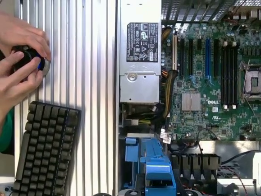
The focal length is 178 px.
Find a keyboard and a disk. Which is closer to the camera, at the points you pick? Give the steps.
Keyboard: pixel (42, 158), depth ≈ 42.0 cm
Disk: pixel (159, 189), depth ≈ 10.4 cm
Comparison: 10.4 < 42.0
Answer: disk
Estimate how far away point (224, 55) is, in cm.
41.7
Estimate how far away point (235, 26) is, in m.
0.415
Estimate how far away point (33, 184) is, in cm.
41.5
